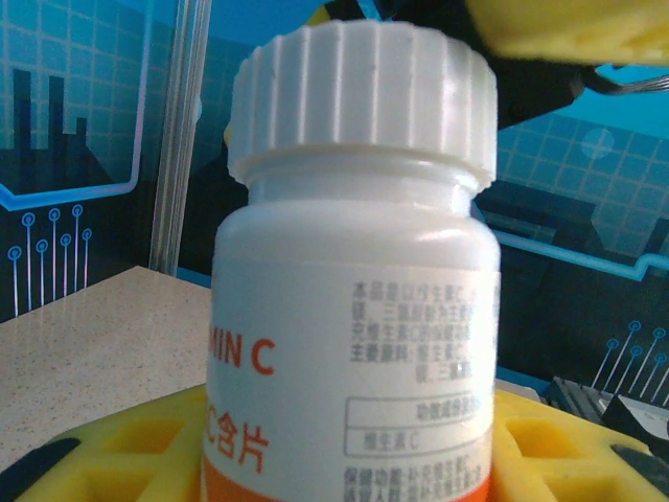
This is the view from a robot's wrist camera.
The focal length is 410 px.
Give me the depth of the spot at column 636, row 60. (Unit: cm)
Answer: 6.4 cm
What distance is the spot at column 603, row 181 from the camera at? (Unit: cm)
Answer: 60.0 cm
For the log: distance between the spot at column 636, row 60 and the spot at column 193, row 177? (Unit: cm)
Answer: 74.1 cm
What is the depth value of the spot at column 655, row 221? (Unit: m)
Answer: 0.599 m
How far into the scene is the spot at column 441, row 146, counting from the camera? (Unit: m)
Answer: 0.049 m
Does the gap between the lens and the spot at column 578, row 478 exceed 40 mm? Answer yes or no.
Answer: yes
